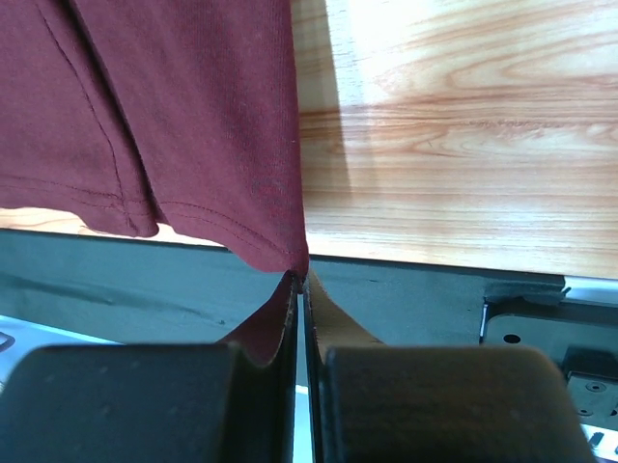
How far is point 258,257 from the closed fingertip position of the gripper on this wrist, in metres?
0.03

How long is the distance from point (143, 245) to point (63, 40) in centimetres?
11.1

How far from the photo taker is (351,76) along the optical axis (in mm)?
116

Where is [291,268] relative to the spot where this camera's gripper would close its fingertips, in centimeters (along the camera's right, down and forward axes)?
(-0.4, -0.5, 0.2)

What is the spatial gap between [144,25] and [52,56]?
0.05m

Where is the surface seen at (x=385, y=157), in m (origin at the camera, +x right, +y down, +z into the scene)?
(0.028, -0.025, 0.129)

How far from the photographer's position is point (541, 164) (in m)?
0.11

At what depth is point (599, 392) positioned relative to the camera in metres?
0.16

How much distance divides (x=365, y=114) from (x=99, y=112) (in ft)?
0.36

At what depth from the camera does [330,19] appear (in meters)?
0.11

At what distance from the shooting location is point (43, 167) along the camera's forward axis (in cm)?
19.6

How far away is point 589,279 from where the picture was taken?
13.2 centimetres

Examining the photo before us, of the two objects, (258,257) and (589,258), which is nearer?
(589,258)

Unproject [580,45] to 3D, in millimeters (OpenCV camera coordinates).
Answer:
(68, -46, 91)

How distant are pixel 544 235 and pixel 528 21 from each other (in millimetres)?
69

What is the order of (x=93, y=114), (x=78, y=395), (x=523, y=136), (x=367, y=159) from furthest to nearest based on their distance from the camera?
(x=93, y=114) > (x=367, y=159) > (x=523, y=136) > (x=78, y=395)

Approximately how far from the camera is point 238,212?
154mm

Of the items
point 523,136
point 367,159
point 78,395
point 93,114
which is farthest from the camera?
point 93,114

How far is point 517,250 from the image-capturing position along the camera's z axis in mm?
134

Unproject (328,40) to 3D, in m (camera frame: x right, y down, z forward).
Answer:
(0.007, -0.057, 0.111)

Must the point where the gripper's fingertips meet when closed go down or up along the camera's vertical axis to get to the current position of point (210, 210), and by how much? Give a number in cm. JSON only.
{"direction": "up", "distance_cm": 2.9}

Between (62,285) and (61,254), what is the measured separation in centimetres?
4.4

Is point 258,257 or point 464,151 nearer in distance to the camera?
point 464,151

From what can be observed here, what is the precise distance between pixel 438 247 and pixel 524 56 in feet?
0.23

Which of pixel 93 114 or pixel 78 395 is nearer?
pixel 78 395

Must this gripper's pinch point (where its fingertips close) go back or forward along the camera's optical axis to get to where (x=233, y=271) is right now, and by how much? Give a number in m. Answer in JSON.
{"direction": "forward", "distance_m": 0.050}

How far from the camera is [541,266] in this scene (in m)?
0.14
